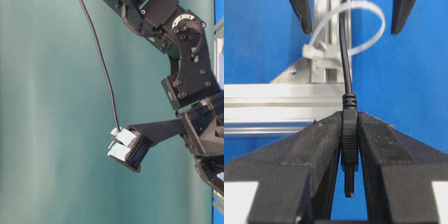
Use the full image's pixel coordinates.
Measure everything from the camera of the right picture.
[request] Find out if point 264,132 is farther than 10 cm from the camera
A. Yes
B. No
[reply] A
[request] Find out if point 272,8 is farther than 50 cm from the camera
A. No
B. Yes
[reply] A
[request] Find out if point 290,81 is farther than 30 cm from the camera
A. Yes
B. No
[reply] B
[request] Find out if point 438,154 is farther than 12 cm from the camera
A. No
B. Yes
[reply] A
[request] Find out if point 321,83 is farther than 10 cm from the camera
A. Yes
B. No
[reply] A
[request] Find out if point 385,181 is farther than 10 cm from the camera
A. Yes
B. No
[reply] B
